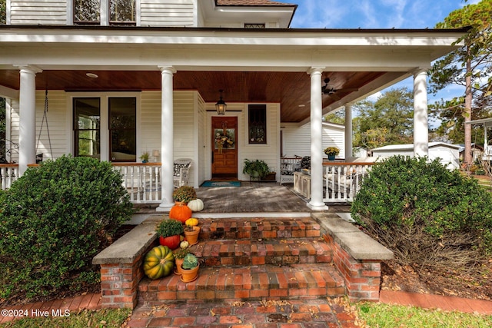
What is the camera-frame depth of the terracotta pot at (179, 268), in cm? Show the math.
Opposite edges: (179, 258), (178, 275)
Actual size across the view ~ 19.5 cm
Size in pixels = sqrt((179 - 178)**2 + (275 - 258)**2) = 17 px
Focal length ~ 210 px
Depth = focal length * actual size / size in pixels = 210 * 19.5 / 17 = 240.9 cm
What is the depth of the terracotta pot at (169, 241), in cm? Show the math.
Opposite edges: (159, 242), (180, 242)
Actual size across the view ~ 27.8 cm
Size in pixels = 180 - 159 = 21 px
Depth = focal length * actual size / size in pixels = 210 * 27.8 / 21 = 278.0 cm
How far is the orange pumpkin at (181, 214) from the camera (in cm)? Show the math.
Opposite edges: (169, 213), (192, 213)
Actual size across the view ~ 35.5 cm
Size in pixels = 192 - 169 = 23 px
Depth = focal length * actual size / size in pixels = 210 * 35.5 / 23 = 324.1 cm
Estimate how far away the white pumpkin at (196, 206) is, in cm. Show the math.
Opposite edges: (187, 205), (204, 205)
Actual size across the view ~ 27.9 cm
Size in pixels = 204 - 187 = 17 px
Depth = focal length * actual size / size in pixels = 210 * 27.9 / 17 = 344.6 cm
